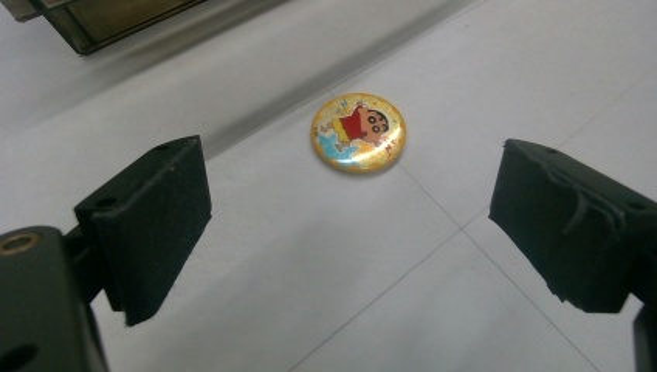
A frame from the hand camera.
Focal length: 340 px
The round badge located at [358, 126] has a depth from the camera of 15.5 cm.
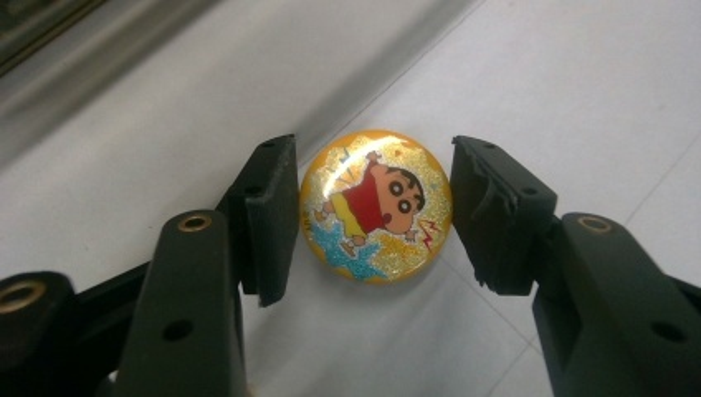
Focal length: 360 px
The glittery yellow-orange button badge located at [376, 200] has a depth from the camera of 9.2 cm.
